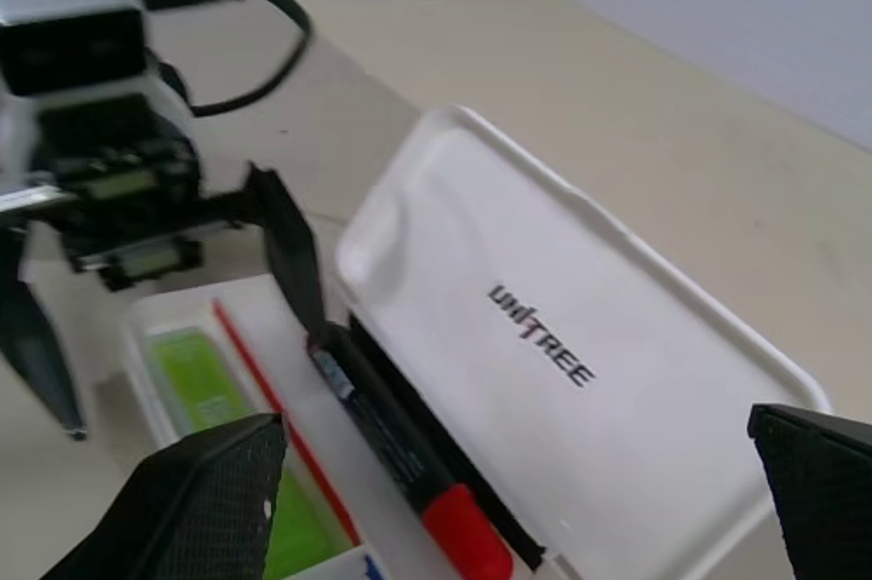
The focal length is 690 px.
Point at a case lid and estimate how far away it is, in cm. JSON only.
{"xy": [589, 379], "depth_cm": 19.5}
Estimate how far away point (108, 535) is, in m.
0.064
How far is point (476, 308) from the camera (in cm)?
22.5
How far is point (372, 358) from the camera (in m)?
0.240
